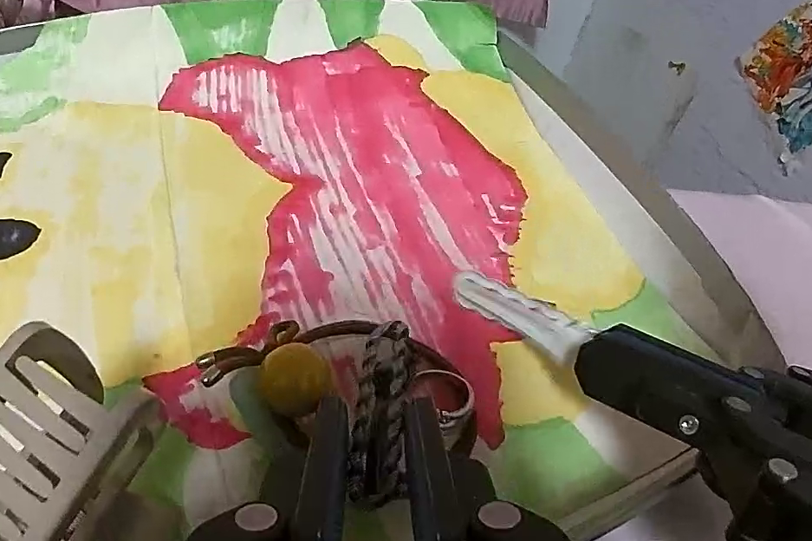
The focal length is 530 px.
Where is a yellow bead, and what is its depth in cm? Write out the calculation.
Position in the image: (294, 378)
Edges: (268, 405), (318, 355)
Apparent size = sqrt((318 - 268)^2 + (405 - 355)^2) = 71 px
True size: about 1.7 cm
Depth = focal length * true size / apparent size = 530 * 1.7 / 71 = 12.7 cm
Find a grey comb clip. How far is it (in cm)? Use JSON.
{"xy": [19, 468], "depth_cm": 6.8}
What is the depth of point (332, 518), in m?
0.078
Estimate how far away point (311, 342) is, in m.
0.146
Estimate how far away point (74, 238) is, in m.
0.159
